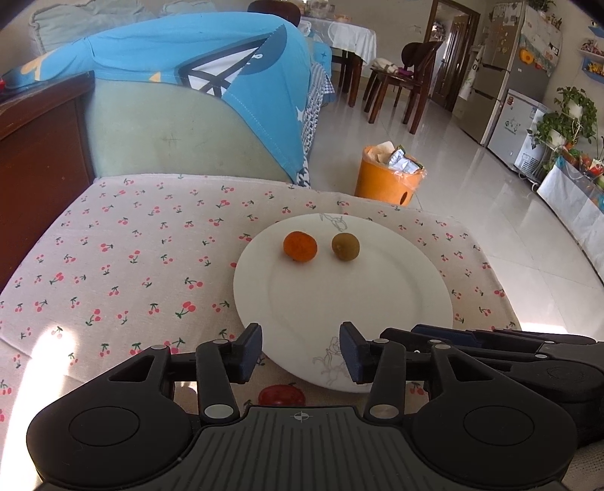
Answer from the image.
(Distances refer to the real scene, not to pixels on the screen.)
distance pixel (x=113, y=407) to pixel (x=367, y=357)	8.8 cm
distance pixel (x=160, y=198) to pixel (x=396, y=313)	30.7 cm
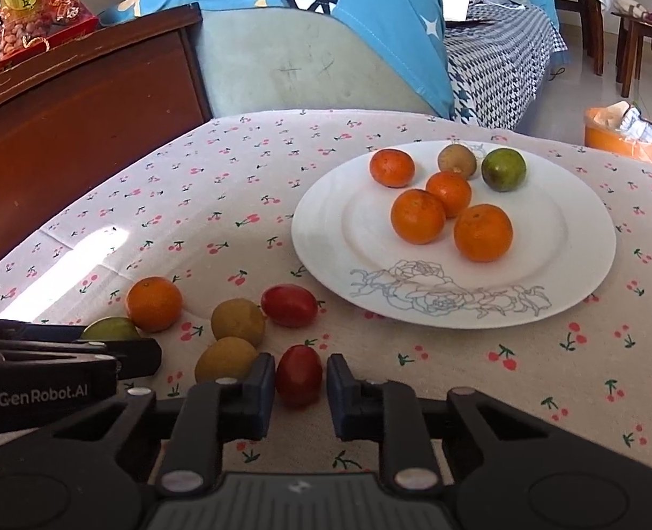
distance pixel (x=431, y=131) to pixel (x=140, y=117)	33.9 cm
distance pixel (x=375, y=226) to pixel (x=379, y=137)	16.3 cm
